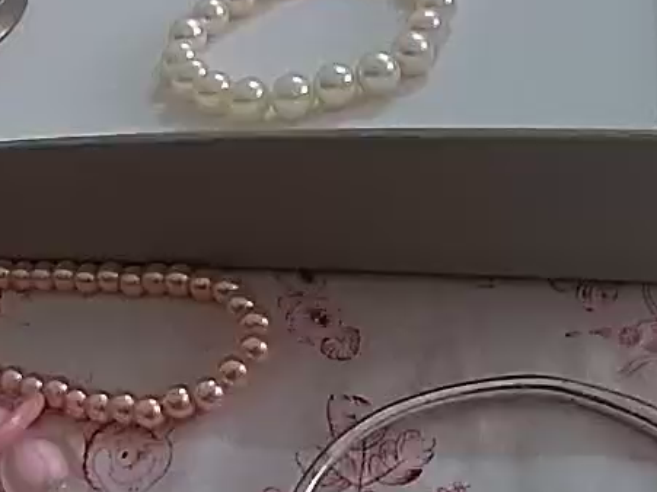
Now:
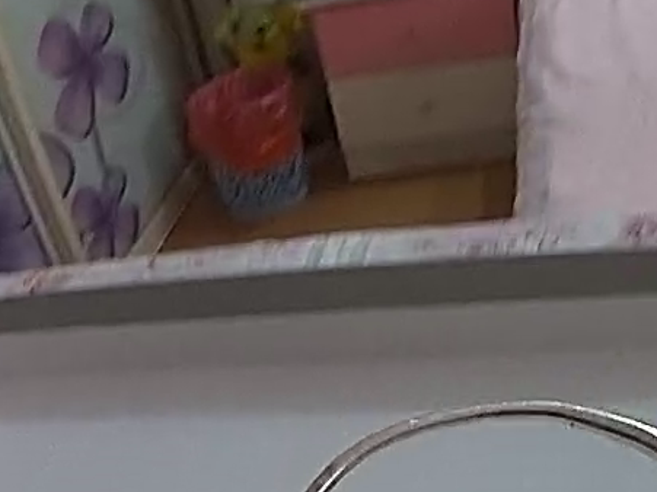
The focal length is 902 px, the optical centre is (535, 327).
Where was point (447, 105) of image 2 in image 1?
out of view
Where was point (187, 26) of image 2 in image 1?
out of view
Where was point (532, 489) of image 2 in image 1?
out of view
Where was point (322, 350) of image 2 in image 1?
out of view
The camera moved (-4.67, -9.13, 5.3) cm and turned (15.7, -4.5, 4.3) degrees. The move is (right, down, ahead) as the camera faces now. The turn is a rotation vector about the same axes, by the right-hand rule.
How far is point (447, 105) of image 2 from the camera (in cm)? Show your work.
In image 1: out of view, so can't triangulate
Estimated depth ≈ 189.8 cm
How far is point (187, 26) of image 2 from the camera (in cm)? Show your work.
In image 1: out of view, so can't triangulate
Estimated depth ≈ 206.4 cm
